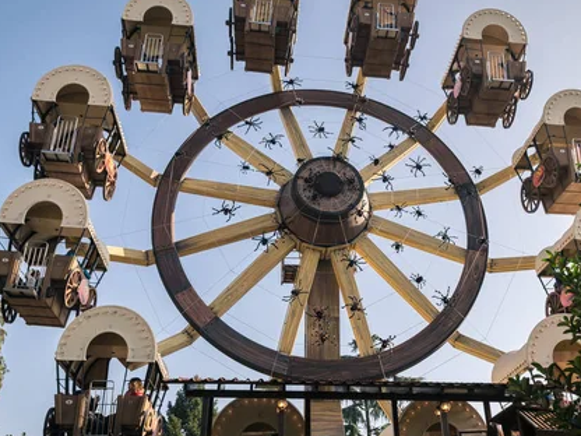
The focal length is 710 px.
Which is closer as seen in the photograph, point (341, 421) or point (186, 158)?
point (341, 421)

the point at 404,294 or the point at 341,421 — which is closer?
the point at 341,421

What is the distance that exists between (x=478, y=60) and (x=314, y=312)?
6.84 meters

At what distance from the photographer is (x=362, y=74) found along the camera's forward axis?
1659 centimetres

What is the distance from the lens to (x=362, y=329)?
557 inches

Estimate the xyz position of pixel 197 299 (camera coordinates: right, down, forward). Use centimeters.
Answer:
(-176, 155, 1343)

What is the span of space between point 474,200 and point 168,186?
6.62 m

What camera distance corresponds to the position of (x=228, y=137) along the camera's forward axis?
1564 cm

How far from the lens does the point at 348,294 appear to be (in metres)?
14.6

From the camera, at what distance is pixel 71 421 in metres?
11.1

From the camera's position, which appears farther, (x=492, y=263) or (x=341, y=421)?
(x=492, y=263)

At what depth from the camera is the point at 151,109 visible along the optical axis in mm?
15638

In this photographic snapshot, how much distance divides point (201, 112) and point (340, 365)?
6515 mm

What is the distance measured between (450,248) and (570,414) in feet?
30.8

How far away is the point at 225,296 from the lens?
1394 cm

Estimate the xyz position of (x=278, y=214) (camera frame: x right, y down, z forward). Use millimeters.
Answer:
(-255, -75, 15309)

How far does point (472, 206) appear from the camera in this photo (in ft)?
50.6

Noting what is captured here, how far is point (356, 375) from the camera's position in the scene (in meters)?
12.9

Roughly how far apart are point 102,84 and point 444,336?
27.9 feet

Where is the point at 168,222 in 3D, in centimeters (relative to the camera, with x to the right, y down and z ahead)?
(-244, 10, 1422)

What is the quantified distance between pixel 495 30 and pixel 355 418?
23.2 metres
